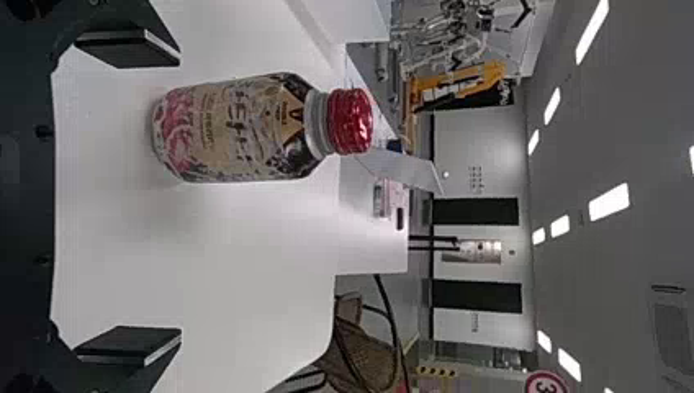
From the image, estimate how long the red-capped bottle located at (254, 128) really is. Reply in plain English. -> I'd guess 13.2 centimetres.
